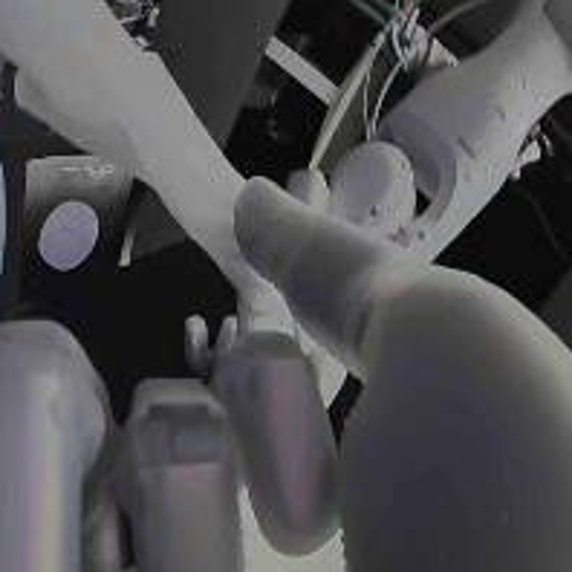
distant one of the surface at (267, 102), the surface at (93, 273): the surface at (267, 102)
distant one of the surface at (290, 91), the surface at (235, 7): the surface at (290, 91)
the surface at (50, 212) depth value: 43 cm
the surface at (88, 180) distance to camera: 45 cm
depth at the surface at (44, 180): 40 cm
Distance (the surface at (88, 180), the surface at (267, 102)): 235 cm
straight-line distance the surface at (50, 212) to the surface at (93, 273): 12 cm
